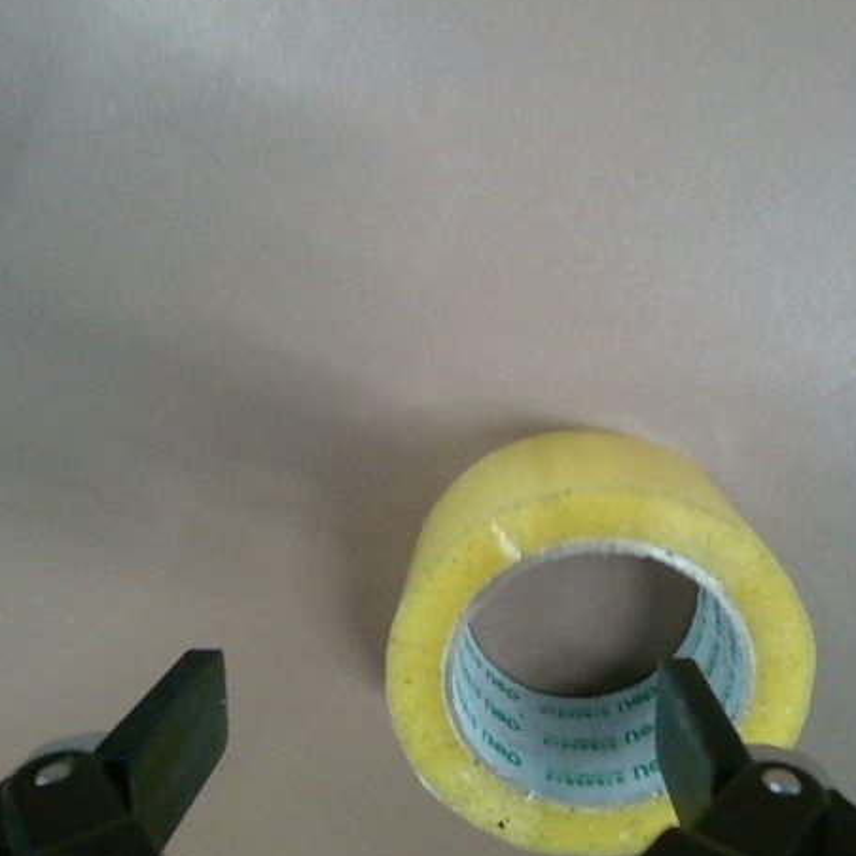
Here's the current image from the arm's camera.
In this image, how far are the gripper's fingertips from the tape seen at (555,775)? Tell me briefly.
6.9 centimetres away.
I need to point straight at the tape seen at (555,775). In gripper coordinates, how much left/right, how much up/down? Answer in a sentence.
Move the gripper 3.0 centimetres to the right and 4.5 centimetres down.
